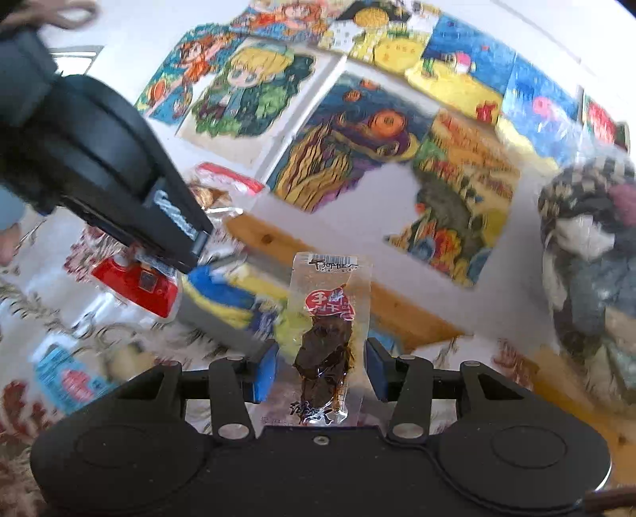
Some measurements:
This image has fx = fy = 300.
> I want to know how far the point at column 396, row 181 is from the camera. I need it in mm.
632
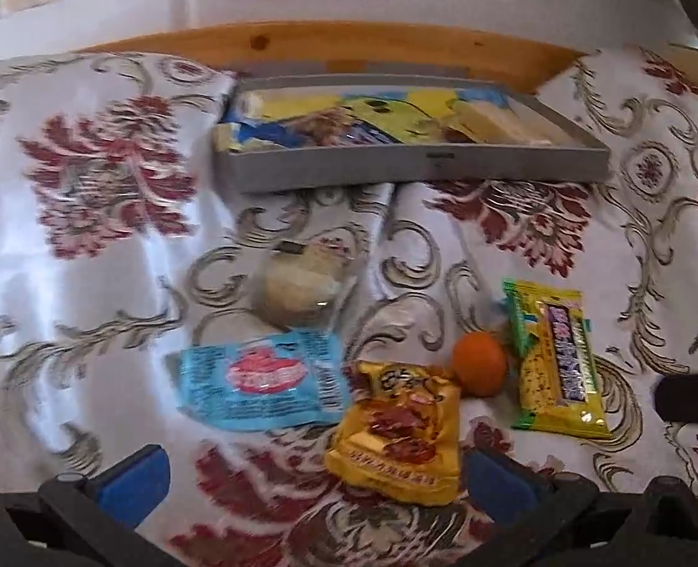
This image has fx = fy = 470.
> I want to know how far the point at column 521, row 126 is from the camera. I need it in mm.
430
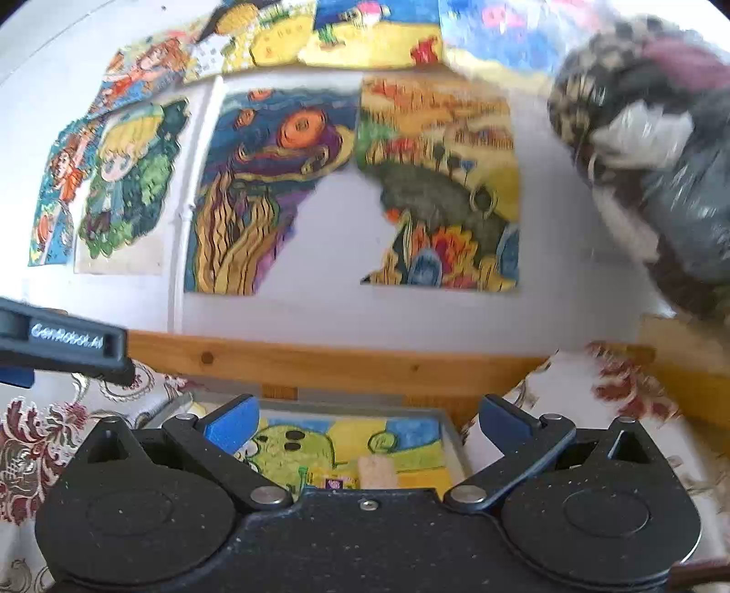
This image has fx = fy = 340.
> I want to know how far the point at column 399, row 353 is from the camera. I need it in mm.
437
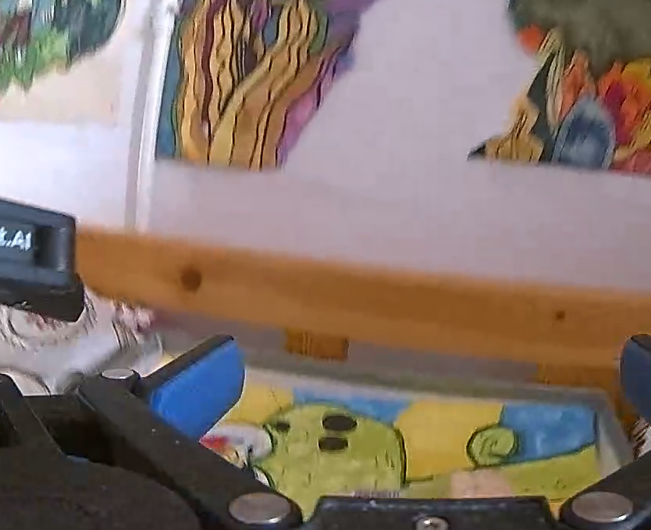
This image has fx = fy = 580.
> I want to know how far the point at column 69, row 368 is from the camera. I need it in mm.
388
